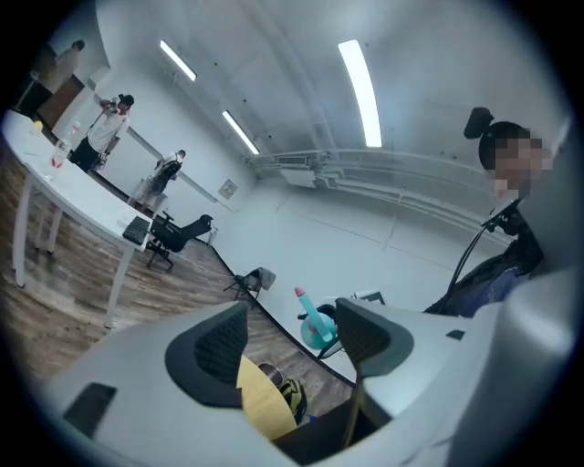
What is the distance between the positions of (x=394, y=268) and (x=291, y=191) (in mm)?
3478

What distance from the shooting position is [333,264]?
269.1 centimetres

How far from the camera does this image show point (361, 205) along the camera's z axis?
2981 mm

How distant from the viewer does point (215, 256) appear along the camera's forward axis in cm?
442.9

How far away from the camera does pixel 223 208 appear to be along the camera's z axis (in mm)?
4955

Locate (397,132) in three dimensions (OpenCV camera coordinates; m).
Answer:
(1.879, -1.807, 1.859)

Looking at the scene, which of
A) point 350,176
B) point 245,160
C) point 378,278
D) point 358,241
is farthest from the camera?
point 245,160

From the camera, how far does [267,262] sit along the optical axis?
11.374 ft

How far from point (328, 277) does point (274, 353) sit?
165.0 cm

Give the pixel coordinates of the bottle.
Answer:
(316, 325)

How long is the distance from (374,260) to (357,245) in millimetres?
449

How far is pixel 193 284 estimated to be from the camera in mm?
2109

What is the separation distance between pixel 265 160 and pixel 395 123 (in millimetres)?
4028

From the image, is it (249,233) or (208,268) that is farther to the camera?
(249,233)

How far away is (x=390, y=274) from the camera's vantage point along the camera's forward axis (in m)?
2.123

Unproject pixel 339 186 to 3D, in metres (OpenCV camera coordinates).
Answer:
(1.009, -0.999, 2.929)

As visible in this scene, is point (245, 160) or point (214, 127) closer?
point (214, 127)

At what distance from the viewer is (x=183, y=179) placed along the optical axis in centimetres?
359.1
